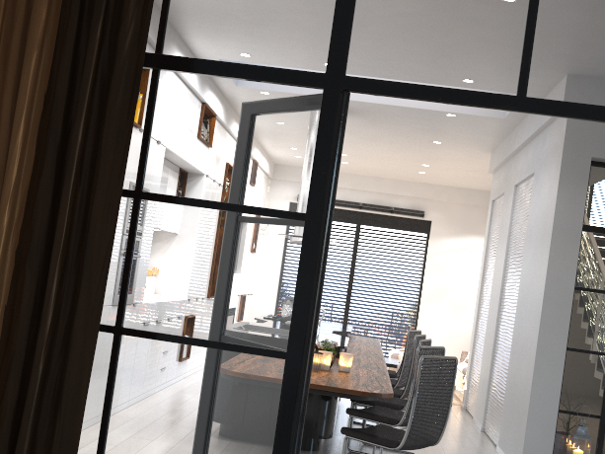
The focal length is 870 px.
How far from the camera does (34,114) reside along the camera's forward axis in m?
3.04

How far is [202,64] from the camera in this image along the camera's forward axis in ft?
10.8

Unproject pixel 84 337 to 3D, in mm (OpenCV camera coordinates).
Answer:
(-718, 362, 2852)

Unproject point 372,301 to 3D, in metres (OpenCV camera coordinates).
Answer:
(1.28, 1.37, 16.03)

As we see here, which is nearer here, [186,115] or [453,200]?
[186,115]

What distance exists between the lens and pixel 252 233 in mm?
3243

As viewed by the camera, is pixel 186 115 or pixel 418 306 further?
pixel 418 306

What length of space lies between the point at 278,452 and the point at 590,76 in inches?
69.5

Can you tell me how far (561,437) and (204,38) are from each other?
5374mm

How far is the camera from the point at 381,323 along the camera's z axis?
1600cm

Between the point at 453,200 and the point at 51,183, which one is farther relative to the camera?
the point at 453,200

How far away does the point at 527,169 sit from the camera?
894cm

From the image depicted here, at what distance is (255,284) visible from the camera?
3228mm

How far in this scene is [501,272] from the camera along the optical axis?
380 inches

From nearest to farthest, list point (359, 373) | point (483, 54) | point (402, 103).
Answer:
point (483, 54)
point (359, 373)
point (402, 103)

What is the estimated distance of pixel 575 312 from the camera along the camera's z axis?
7.41 meters

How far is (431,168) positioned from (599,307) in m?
6.56

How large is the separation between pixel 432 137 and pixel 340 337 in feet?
12.6

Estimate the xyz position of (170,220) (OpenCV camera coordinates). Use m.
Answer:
(-0.50, -0.02, 3.27)

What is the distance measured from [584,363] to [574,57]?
15.5 feet

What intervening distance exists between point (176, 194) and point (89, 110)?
48 cm

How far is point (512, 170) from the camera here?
9.93 meters

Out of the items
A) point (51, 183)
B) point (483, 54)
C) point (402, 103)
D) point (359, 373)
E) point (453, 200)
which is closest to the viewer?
point (51, 183)
